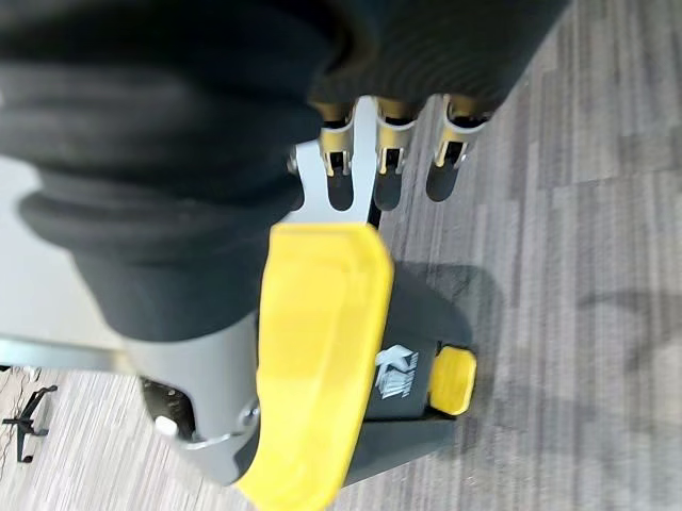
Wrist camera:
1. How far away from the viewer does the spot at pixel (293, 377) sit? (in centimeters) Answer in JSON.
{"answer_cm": 33.6}
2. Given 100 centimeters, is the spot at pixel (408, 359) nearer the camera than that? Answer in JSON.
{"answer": true}
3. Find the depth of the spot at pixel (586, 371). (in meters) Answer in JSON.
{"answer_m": 0.508}
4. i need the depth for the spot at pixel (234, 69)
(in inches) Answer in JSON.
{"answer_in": 1.8}
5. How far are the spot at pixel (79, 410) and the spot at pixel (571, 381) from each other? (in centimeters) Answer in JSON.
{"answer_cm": 175.2}
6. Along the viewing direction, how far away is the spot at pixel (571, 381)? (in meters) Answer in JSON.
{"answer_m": 0.513}
